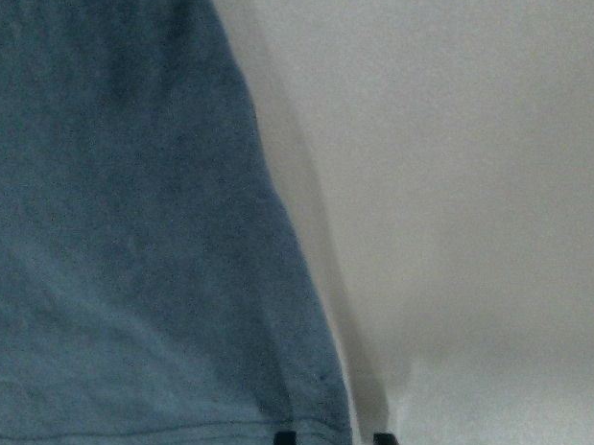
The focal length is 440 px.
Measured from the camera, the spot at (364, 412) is 6.2 in away.
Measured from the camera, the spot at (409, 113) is 4.9 in away.
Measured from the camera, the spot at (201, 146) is 5.4 in away.
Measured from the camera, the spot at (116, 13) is 5.1 in away.
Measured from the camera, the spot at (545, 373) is 5.5 in away.
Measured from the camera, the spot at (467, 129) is 4.9 in away.
